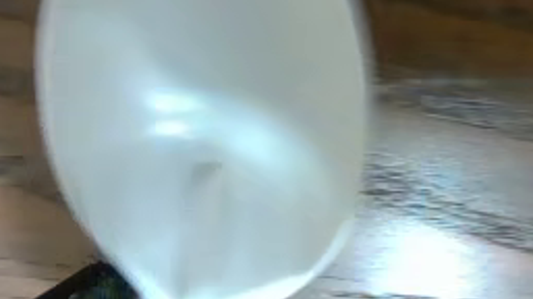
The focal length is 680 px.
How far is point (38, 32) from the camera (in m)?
0.082
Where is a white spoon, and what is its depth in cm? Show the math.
Location: (204, 71)
Endpoints: (46, 146), (365, 111)
Size in the image = sqrt((365 - 46)**2 + (146 - 111)**2) = 321 px
True size ~ 4.1 cm
Depth = focal length * true size / size in the image = 680 * 4.1 / 321 = 8.7 cm
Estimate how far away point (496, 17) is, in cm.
8.1
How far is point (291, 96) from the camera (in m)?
0.082
